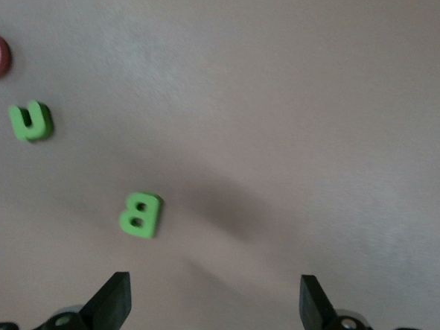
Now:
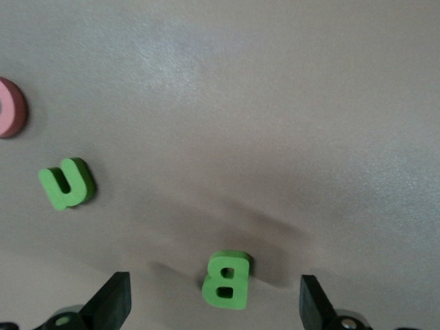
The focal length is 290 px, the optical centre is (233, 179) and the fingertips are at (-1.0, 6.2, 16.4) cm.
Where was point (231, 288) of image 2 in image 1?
[142, 219]
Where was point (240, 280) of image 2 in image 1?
[150, 214]
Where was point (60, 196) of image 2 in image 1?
[23, 128]
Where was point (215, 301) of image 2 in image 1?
[128, 228]
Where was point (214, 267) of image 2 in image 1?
[131, 201]
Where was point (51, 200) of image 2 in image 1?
[14, 130]
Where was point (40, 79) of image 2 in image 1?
[25, 40]
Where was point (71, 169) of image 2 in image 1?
[35, 110]
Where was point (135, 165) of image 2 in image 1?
[86, 116]
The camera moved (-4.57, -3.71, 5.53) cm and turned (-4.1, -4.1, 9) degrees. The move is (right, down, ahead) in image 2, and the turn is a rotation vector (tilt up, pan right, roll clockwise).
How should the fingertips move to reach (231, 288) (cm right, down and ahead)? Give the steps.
Match in image 1: (142, 219)
Lens distortion: small
With the camera's turn undone = (142, 219) rotated by (4.1, 4.1, -9) degrees = (170, 209)
Parallax in y = 209 − 288 = -79 px
Pixels from centre = 209 − 179 = 30 px
Depth = (focal length × move down − pixels from centre × move ahead) / parallax = (290 × (-3.71) − 30 × 5.53) / (-79) = (-1075.9 − 165.9) / (-79) = -1241.8 / (-79) = 15.7 cm
Right of the camera = (x − centre x) × depth / focal length = (231 − 233) × 15.7 / 290 = -0.1 cm
Down from the camera = (y − centre y) × depth / focal length = (288 − 179) × 15.7 / 290 = 5.9 cm
Offset = (right, down, depth) − fingertips = (-0.1, 5.9, 15.7) − (-1.0, 6.2, 16.4) = (0.9, -0.3, -0.7) cm
Would closing now pinch that exact spot? yes
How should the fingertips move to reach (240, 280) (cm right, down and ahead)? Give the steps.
Match in image 1: (150, 214)
Lens distortion: small
With the camera's turn undone = (150, 214) rotated by (4.1, 4.1, -9) degrees = (177, 203)
Parallax in y = 203 − 280 = -77 px
Pixels from centre = 203 − 179 = 24 px
Depth = (focal length × move down − pixels from centre × move ahead) / parallax = (290 × (-3.71) − 24 × 5.53) / (-77) = (-1075.9 − 132.72) / (-77) = -1208.62 / (-77) = 15.7 cm
Right of the camera = (x − centre x) × depth / focal length = (240 − 233) × 15.7 / 290 = 0.4 cm
Down from the camera = (y − centre y) × depth / focal length = (280 − 179) × 15.7 / 290 = 5.5 cm
Offset = (right, down, depth) − fingertips = (0.4, 5.5, 15.7) − (-1.0, 6.2, 16.4) = (1.4, -0.7, -0.7) cm
Would closing now pinch that exact spot? yes
